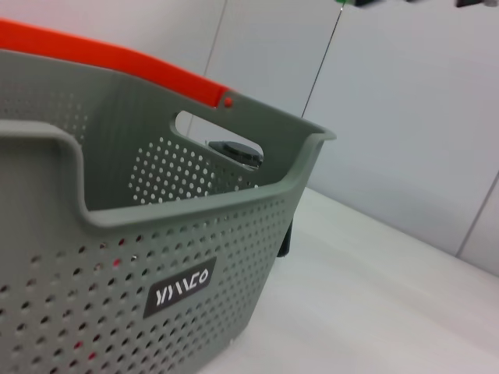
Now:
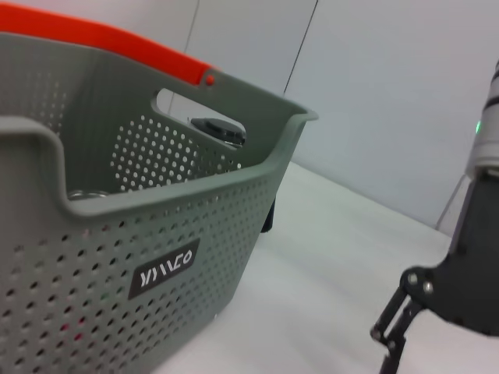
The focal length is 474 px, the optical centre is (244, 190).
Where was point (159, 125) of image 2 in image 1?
[177, 146]
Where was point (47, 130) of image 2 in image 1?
[67, 136]
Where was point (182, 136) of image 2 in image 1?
[200, 158]
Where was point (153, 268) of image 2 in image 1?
[168, 286]
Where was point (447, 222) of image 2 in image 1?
[469, 249]
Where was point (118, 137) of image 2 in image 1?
[137, 159]
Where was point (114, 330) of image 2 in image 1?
[128, 351]
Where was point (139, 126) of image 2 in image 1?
[158, 148]
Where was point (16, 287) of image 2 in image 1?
[31, 300]
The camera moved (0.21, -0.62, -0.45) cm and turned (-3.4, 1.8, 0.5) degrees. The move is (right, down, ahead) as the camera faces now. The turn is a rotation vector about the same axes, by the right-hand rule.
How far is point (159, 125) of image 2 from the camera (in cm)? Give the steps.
In image 1: (177, 146)
Lens distortion: small
Corrected for the turn = (177, 146) rotated by (3.4, -1.8, -0.5) degrees = (161, 118)
Disparity in y = 118 - 125 = -7 px, too small to triangulate
Estimated depth ≈ 48.1 cm
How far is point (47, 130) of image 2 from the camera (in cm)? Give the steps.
In image 1: (67, 136)
Lens distortion: small
Corrected for the turn = (67, 136) rotated by (3.4, -1.8, -0.5) degrees = (48, 108)
Disparity in y = 108 - 130 = -22 px
Pixels from centre = 108 - 190 = -82 px
Depth = (focal length × move down - pixels from centre × move ahead) / disparity = (474 × (-0.62) - (-82) × (-0.45)) / (-22) = (-293.88 - 36.9) / (-22) = -330.78 / (-22) = 15.0 cm
